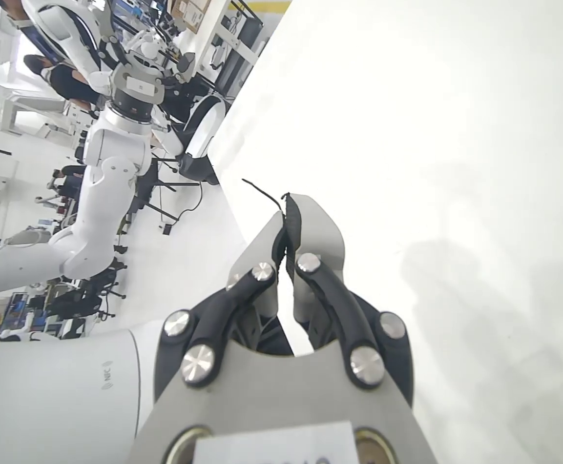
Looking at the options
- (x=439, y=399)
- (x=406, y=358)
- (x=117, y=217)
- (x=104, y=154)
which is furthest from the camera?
(x=117, y=217)

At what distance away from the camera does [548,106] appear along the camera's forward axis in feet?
0.467

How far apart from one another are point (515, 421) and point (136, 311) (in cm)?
399.4

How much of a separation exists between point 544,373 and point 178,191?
10.758 ft

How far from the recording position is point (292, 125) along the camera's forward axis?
0.376 metres

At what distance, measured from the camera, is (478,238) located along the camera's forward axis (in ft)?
0.560

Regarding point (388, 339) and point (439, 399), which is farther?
point (439, 399)

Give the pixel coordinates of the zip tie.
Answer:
[262, 192]

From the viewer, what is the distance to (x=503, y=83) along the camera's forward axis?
0.536 feet

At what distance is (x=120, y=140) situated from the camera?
44.9 cm

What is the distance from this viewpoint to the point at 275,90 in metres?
0.429

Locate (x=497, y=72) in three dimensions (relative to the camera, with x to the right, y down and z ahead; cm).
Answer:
(19.9, -14.6, 16.7)

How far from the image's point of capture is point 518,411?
146mm

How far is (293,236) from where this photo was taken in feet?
0.352

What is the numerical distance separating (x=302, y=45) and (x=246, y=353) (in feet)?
1.680

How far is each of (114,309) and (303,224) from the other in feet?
16.599

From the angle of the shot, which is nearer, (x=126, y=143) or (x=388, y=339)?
(x=388, y=339)

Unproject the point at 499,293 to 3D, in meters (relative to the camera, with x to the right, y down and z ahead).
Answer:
(0.170, 0.047, 0.159)
